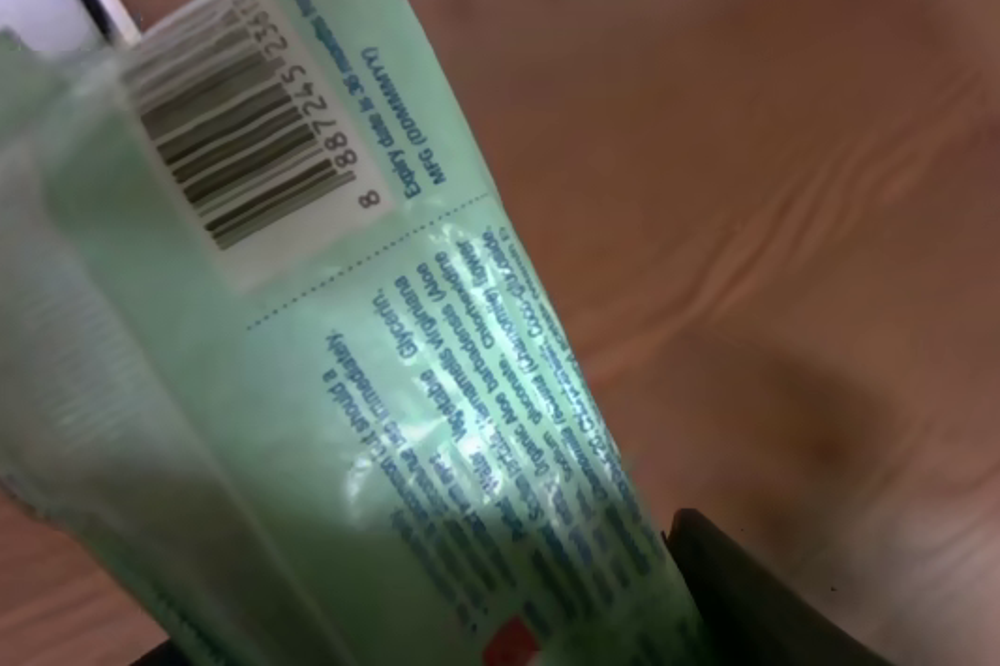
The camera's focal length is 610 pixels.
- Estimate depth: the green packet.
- 60 mm.
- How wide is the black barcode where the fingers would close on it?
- 14 mm.
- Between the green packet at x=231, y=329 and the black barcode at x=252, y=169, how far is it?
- 16 mm.
